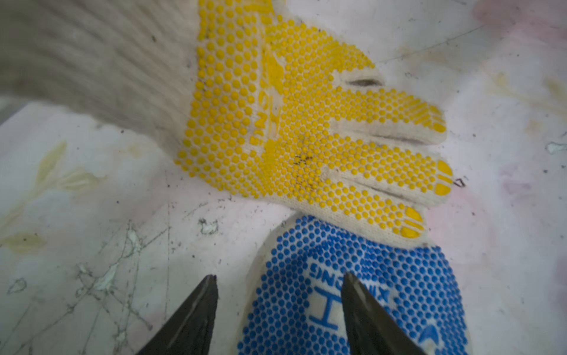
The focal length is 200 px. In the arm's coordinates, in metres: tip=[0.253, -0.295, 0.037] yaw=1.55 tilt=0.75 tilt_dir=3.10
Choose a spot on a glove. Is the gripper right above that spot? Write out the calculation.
Glove: pixel (337, 260)
Where the gripper would land: (279, 277)
Error right in the picture ≈ 0.034 m
Error up in the picture ≈ 0.008 m
Picture right, in the arm's axes = (cos(yaw), sin(yaw)) = (cos(1.55), sin(1.55)) = (0.021, 1.000)
Picture up, in the arm's axes = (-sin(yaw), cos(yaw)) = (-1.000, 0.021)
Move = error right × picture right + error up × picture up = 0.034 × (0.021, 1.000) + 0.008 × (-1.000, 0.021) = (-0.007, 0.034) m
Target = tip + move = (0.253, -0.295) + (-0.007, 0.034) = (0.246, -0.261) m
Length of the move = √((-0.007)² + 0.034²) = 0.035 m
Lined up (within 0.02 m)? 0.035 ≥ 0.02, so no
